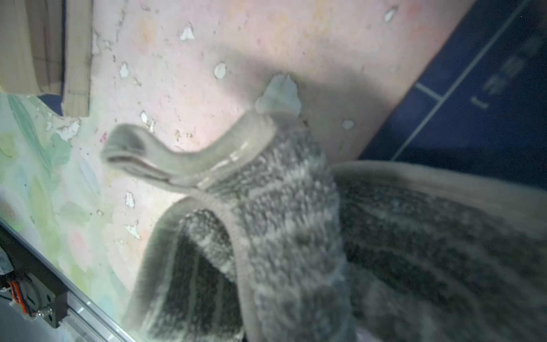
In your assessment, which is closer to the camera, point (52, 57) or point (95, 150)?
point (52, 57)

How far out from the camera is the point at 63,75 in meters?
0.105

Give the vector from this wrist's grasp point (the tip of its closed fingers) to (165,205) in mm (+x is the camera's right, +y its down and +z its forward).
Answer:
(-73, -32, 28)

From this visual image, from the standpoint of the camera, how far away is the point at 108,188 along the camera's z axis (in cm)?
13.7

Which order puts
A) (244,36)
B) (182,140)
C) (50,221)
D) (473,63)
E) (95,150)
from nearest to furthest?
(473,63) → (244,36) → (182,140) → (95,150) → (50,221)

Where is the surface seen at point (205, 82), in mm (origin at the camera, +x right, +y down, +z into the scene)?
(-32, -41, 92)

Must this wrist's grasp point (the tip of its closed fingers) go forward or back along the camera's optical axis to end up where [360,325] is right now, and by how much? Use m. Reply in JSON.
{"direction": "back", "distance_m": 0.042}

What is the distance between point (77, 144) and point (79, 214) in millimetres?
59

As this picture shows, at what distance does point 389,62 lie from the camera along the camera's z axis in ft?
0.223

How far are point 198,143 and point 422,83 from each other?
99 mm

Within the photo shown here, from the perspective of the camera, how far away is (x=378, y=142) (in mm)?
75

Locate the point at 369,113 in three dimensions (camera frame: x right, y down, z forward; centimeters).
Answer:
(3.7, -2.2, 7.4)

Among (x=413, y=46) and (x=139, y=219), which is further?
(x=139, y=219)

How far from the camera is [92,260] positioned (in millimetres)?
170

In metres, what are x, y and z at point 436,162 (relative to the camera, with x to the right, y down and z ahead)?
(0.060, -0.004, 0.070)

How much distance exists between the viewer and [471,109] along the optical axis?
0.064 meters

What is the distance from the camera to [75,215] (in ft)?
0.523

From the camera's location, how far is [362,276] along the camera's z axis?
5.9 centimetres

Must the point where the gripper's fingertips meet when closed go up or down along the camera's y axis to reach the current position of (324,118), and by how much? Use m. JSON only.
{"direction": "up", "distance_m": 0.072}

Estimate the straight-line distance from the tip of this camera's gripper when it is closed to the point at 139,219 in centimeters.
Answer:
10.8

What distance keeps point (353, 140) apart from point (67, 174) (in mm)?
205

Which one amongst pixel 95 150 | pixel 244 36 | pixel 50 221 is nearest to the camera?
pixel 244 36

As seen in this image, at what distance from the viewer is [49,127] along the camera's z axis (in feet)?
0.458

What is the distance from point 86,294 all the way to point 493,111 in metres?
0.317

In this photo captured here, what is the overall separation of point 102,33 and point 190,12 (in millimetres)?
59

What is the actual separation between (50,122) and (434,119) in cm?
22.9

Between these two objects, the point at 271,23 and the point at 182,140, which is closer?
the point at 271,23
